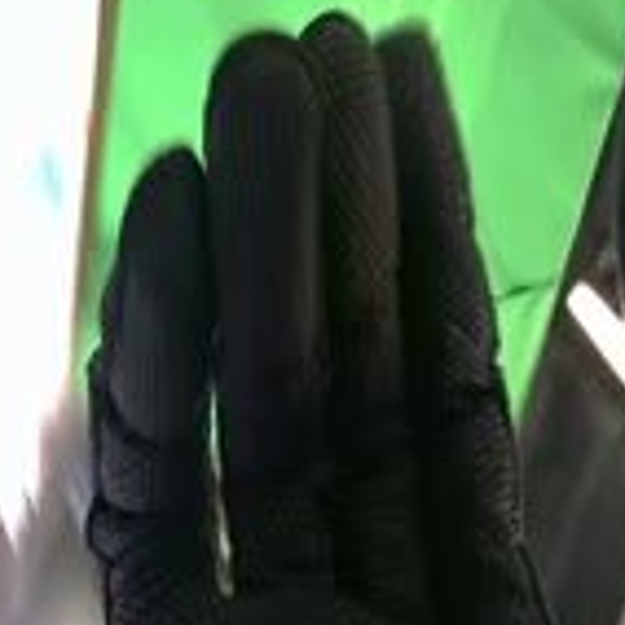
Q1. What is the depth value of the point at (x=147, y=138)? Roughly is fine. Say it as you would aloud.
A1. four feet

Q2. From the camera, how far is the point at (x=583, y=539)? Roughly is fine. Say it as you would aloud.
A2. eight feet

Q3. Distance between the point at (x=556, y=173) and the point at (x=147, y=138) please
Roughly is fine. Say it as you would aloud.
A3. three feet

